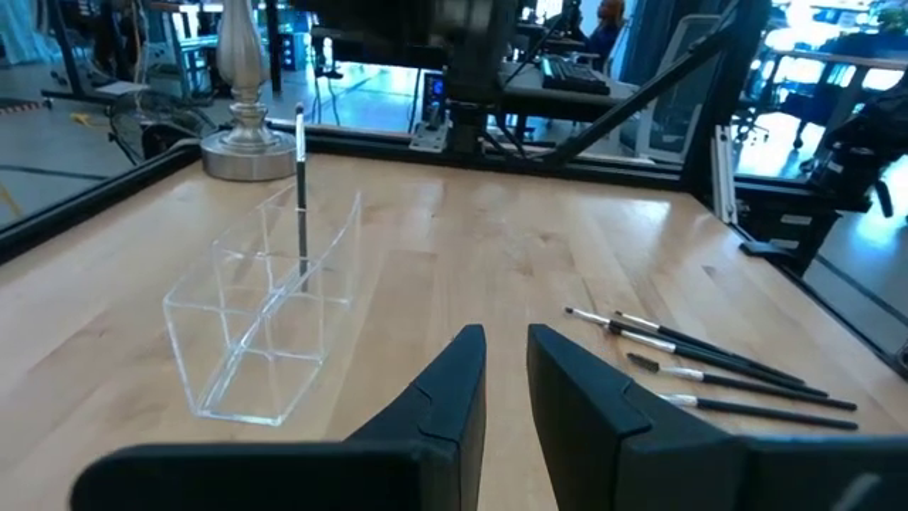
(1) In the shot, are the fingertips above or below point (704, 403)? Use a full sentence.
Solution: The fingertips appear above point (704, 403) in the shot.
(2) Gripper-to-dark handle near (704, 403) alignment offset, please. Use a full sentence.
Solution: To face the dark handle near (704, 403) head-on, the hand should translate 15.5 centimetres to the right and 13.9 centimetres down.
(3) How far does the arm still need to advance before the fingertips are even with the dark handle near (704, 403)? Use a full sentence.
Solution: Ignoring sideways offset, the dark handle near (704, 403) is ahead of the fingertips along the gripper's axis by 15.9 centimetres.
